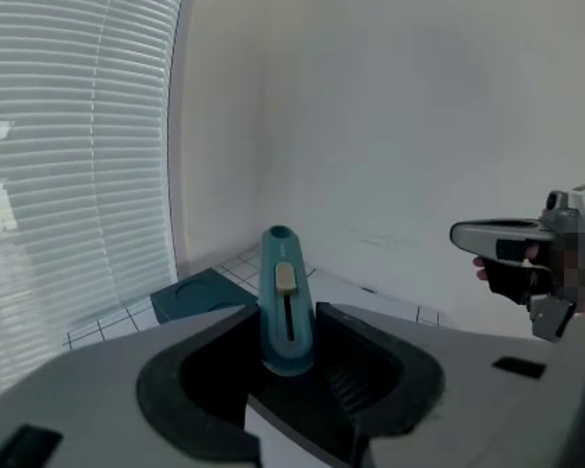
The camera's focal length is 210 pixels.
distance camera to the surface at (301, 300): 0.107 m
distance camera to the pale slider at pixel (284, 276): 0.115 m
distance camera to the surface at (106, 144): 0.282 m
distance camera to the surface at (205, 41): 0.340 m
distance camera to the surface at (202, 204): 0.485 m
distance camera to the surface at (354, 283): 0.548 m
